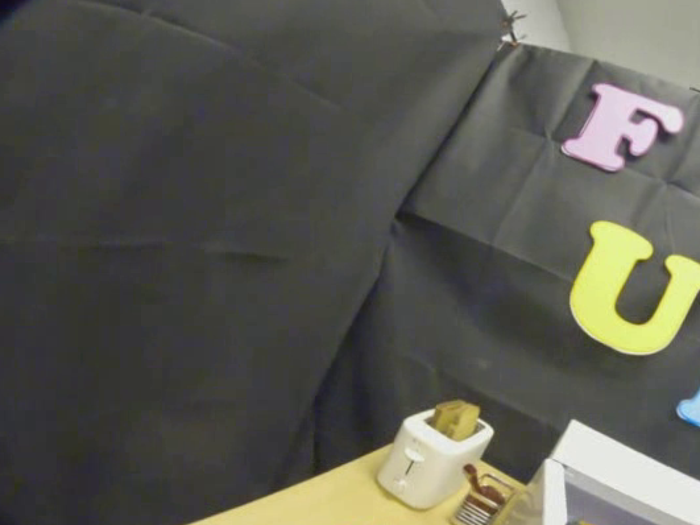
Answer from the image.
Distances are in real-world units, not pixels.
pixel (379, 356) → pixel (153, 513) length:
81.8 centimeters
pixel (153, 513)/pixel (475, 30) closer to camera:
Pixel (153, 513)
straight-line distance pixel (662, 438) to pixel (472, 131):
113.4 centimeters
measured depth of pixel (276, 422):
109.5 centimeters
